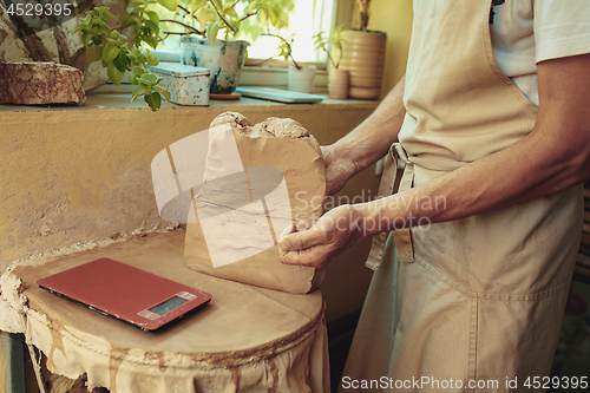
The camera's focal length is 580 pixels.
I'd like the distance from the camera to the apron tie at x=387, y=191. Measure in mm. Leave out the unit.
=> 1013
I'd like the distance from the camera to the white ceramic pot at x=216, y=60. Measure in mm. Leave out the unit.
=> 1122
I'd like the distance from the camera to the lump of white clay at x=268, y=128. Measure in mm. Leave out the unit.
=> 848
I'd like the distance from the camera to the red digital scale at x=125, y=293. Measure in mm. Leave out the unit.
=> 763
